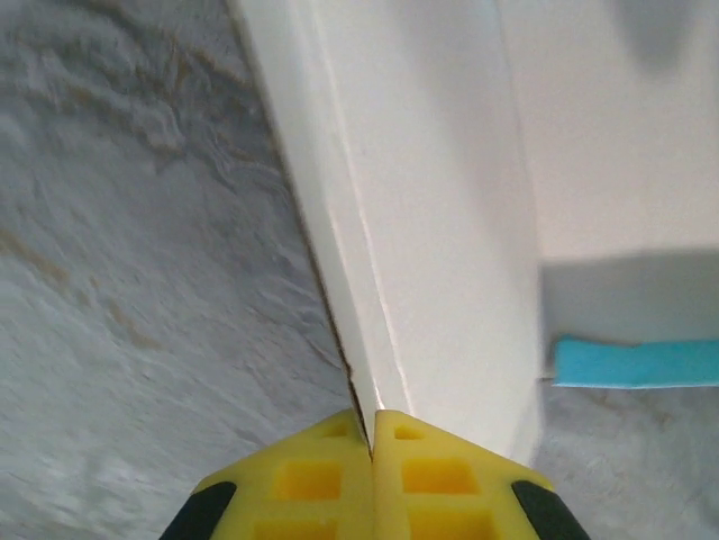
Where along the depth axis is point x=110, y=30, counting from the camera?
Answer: 222 mm
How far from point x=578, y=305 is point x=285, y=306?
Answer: 168 mm
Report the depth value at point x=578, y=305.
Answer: 257 mm
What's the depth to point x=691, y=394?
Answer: 305 mm
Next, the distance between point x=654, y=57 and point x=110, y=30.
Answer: 263 mm
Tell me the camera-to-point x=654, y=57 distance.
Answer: 197 mm
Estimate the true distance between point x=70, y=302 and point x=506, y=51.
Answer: 243 mm
